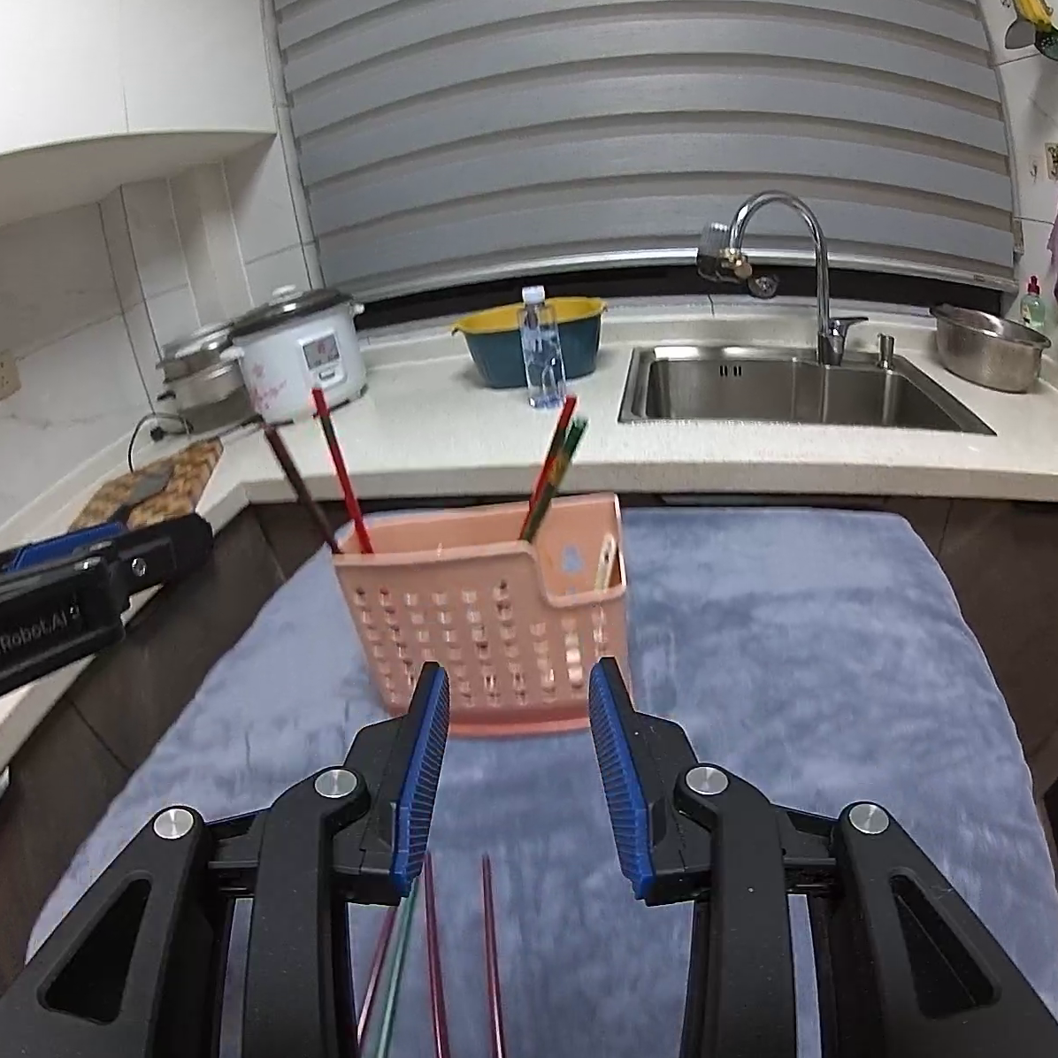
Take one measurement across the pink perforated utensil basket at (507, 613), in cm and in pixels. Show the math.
True size ≈ 17.9 cm
Opposite edges: (359, 635), (624, 607)
Size in pixels = sqrt((624 - 359)^2 + (635 - 607)^2) = 266 px
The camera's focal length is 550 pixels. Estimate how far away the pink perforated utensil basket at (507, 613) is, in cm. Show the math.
Depth = focal length * true size / size in pixels = 550 * 17.9 / 266 = 37.0 cm
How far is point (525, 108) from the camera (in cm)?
88.4
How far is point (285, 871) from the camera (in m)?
0.061
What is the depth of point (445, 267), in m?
1.134
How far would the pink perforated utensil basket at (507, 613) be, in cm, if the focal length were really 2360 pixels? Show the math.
Depth = focal length * true size / size in pixels = 2360 * 17.9 / 266 = 158.8 cm
